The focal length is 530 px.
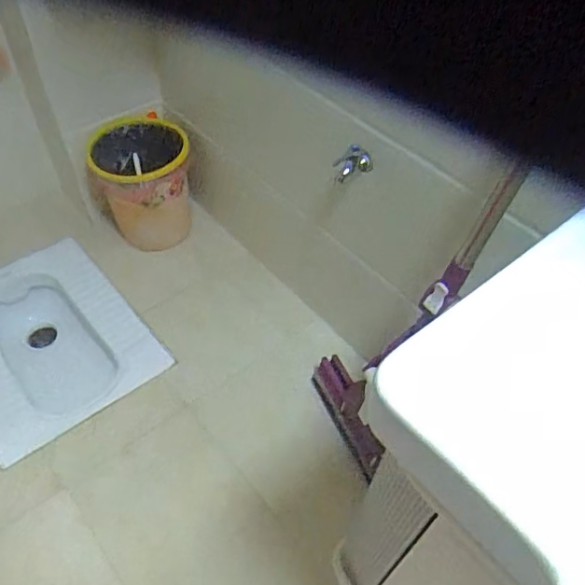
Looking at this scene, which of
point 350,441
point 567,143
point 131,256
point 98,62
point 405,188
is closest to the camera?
point 567,143

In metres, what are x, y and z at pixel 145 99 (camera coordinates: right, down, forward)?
(-0.368, -0.481, 1.336)

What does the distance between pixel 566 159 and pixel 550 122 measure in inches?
3.69

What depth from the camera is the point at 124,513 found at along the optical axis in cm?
105.6

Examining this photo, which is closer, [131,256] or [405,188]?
[405,188]

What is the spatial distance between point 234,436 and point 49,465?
38.4 cm

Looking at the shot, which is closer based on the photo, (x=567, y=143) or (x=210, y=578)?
(x=567, y=143)

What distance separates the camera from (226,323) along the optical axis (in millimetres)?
1363

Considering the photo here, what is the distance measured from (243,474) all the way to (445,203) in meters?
0.684

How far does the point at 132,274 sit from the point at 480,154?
0.971 m

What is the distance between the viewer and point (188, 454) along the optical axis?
1.142 meters

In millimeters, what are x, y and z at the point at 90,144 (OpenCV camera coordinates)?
(-528, -388, 1401)

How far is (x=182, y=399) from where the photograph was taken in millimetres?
1211

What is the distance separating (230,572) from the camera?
1.001m

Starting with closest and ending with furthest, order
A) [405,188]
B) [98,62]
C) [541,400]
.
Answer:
[541,400] → [405,188] → [98,62]

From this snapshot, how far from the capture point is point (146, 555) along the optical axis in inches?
39.87

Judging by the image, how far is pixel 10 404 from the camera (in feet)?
3.922

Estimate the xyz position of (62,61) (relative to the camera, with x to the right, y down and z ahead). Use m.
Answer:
(-0.553, -0.555, 1.285)

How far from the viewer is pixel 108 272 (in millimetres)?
1487

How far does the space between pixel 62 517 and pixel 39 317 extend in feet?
1.802

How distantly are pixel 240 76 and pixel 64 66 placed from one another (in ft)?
1.647

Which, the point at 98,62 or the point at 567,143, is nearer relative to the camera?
the point at 567,143

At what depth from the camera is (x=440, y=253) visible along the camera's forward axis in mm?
1093
